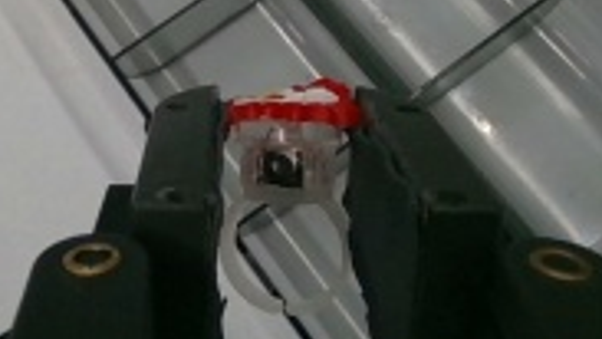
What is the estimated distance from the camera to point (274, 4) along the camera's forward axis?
0.224 m

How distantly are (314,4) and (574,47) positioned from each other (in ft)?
0.256

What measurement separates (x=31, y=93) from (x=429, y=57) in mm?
125

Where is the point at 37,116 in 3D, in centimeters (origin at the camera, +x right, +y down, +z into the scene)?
(-8.3, -1.6, 21.8)

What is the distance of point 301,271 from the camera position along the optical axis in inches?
8.16

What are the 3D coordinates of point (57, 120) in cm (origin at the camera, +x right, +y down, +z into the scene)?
(-7.7, -1.5, 21.8)

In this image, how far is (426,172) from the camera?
3.04 inches

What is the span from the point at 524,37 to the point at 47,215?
0.504 feet

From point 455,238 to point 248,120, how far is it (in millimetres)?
32

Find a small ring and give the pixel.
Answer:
(291, 146)

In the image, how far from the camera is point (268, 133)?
0.091 m

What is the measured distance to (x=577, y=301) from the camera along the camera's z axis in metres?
0.066

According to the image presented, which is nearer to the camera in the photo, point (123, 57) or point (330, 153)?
point (330, 153)

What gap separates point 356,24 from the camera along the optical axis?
22.2 centimetres

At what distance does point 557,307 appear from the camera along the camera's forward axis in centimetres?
6.5

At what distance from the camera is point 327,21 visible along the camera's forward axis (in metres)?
0.222

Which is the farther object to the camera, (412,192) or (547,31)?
(547,31)

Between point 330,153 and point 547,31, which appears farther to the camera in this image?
point 547,31
